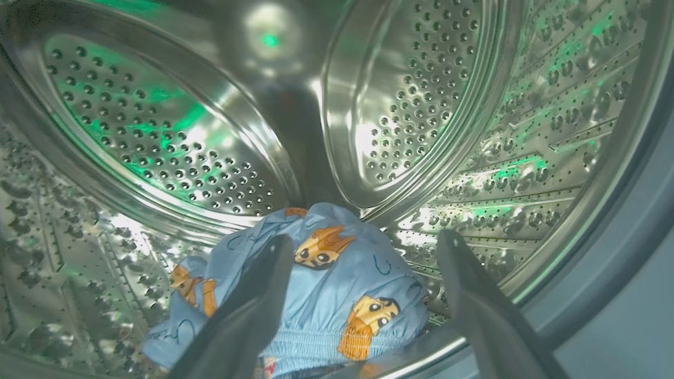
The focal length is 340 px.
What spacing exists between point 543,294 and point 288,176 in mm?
308

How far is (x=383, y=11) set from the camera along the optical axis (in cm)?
34.4

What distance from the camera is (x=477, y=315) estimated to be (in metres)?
0.072

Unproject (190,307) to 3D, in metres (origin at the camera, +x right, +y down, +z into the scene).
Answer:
(-0.102, 0.083, 0.243)

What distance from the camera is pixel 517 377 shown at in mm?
57

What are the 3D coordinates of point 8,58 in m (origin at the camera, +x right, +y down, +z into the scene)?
(-0.295, -0.118, 0.324)

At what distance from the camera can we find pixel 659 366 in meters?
0.082

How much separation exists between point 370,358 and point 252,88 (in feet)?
0.936

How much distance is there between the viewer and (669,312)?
83 mm

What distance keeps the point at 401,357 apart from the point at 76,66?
1.280 feet

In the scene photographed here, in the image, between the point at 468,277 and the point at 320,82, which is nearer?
the point at 468,277

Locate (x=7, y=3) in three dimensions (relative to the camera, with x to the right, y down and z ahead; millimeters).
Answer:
(-283, -160, 309)

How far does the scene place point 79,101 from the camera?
1.175 feet

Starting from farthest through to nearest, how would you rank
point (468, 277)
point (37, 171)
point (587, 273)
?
point (37, 171) > point (587, 273) > point (468, 277)

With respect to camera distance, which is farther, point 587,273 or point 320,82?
point 320,82

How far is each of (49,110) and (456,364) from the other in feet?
1.385

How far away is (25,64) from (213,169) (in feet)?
0.613

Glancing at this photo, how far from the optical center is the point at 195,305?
0.797ft

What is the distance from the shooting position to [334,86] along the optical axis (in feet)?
1.201

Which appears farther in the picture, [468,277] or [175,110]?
[175,110]

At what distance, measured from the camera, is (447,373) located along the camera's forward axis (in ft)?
0.505

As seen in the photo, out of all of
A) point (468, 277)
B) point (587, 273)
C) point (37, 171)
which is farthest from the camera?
point (37, 171)

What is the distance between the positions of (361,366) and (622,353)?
5.17 inches
